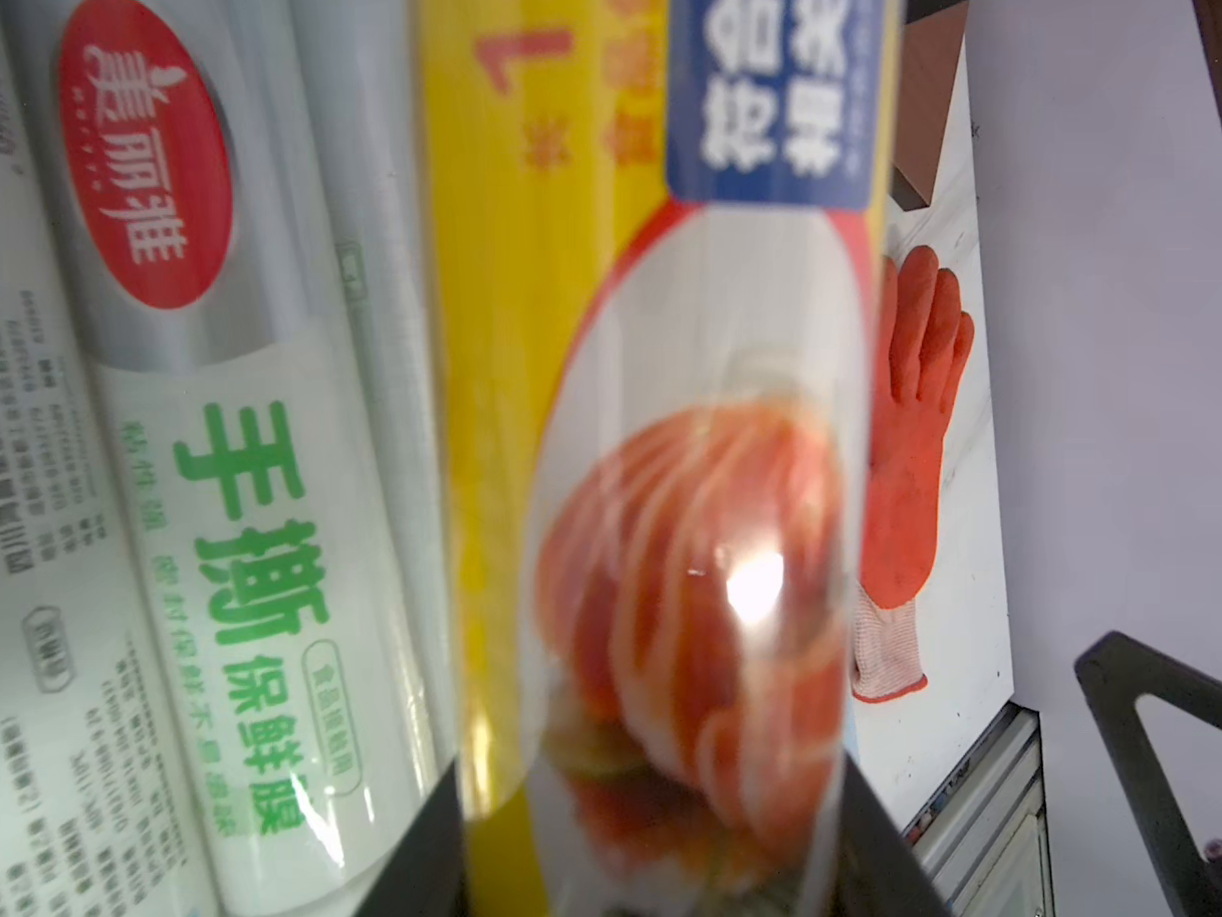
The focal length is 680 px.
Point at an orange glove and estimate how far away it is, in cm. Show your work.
Pixel: (922, 320)
Opposite edges: (896, 698), (932, 250)
Size in pixels = sqrt((932 - 896)^2 + (698 - 250)^2) = 449 px
Actual size ≈ 23.5 cm
Depth = focal length * actual size / size in pixels = 680 * 23.5 / 449 = 35.6 cm
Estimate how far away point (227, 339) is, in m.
0.131
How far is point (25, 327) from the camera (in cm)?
11.4
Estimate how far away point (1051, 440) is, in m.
0.472
